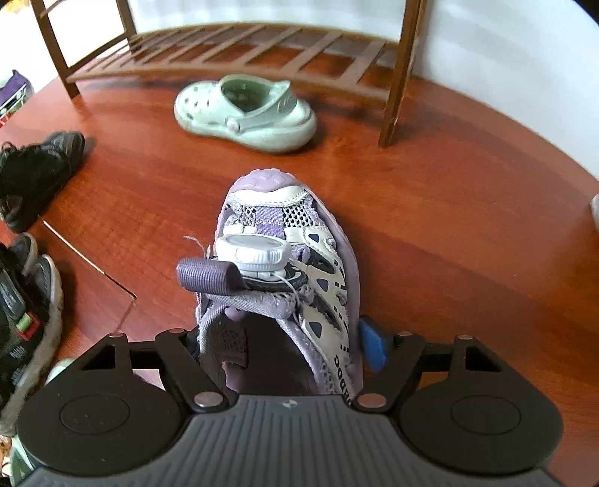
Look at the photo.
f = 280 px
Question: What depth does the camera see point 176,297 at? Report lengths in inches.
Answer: 7.7 inches.

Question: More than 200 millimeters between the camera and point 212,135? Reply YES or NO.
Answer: YES.

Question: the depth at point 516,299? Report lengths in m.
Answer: 0.183 meters.

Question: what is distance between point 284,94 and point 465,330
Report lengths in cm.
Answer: 24.9 centimeters.

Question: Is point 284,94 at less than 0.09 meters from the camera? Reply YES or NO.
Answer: NO.

